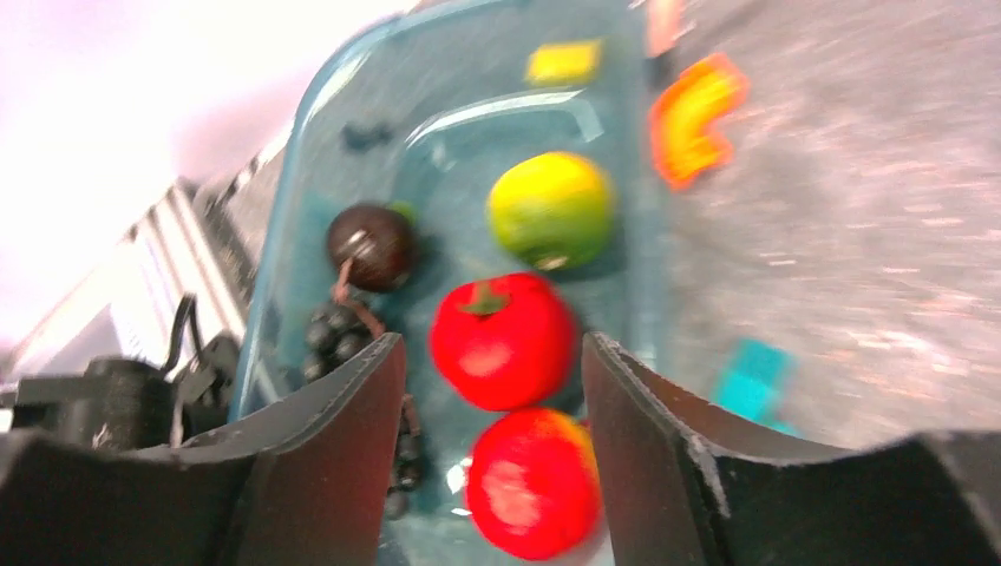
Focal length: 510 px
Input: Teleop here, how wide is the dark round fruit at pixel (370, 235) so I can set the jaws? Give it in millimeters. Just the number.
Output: 60
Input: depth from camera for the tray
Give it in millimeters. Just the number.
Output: 394
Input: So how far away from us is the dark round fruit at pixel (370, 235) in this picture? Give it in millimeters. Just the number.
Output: 338
